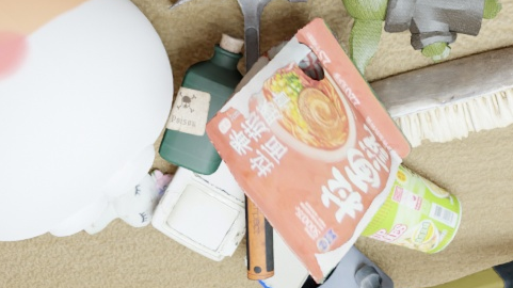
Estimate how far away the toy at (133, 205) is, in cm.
109.0
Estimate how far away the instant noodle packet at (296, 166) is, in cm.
86.4
